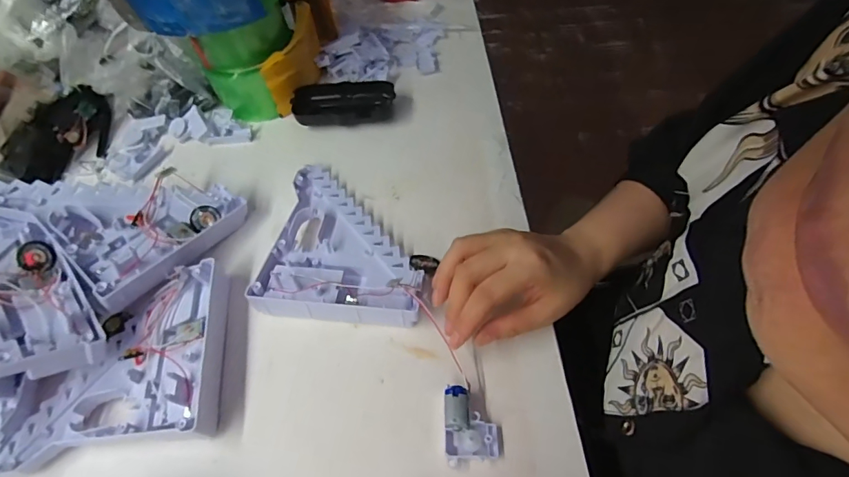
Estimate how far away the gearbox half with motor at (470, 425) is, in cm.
30.4
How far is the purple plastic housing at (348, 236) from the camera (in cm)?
39.3
